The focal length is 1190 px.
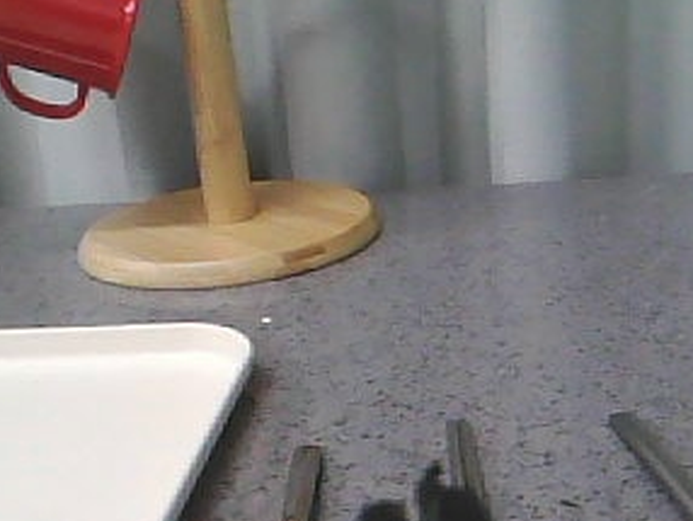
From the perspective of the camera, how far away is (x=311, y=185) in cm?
65.2

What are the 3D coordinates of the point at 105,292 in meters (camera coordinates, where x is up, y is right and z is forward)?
(-0.014, -0.110, 0.552)

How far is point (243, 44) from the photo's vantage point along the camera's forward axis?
2.204ft

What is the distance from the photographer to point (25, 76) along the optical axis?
64.5 centimetres

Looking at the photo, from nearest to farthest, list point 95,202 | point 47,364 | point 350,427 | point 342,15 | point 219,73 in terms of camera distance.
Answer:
point 350,427, point 47,364, point 219,73, point 342,15, point 95,202

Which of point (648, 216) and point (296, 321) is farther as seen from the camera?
point (648, 216)

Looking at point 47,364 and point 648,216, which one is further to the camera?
point 648,216

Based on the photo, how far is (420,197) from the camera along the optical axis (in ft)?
2.154

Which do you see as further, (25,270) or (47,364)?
(25,270)

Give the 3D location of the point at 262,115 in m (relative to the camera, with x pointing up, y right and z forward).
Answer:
(0.084, -0.048, 0.689)

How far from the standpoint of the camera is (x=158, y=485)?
1.215ft

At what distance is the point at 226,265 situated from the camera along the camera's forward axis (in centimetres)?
54.5

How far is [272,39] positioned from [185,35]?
105 mm

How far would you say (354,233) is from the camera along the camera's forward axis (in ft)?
1.883

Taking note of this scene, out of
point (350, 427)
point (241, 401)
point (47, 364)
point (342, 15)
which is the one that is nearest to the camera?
point (350, 427)

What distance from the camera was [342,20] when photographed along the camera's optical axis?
0.656 m

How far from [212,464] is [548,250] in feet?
0.751

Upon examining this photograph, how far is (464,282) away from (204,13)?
0.179 metres

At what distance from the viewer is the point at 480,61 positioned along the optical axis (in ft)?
2.176

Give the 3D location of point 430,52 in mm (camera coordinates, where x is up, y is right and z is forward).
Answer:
(117, 47, 670)

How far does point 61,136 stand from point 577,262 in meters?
0.331

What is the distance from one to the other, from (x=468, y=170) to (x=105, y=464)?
356mm

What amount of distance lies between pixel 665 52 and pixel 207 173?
0.264 m
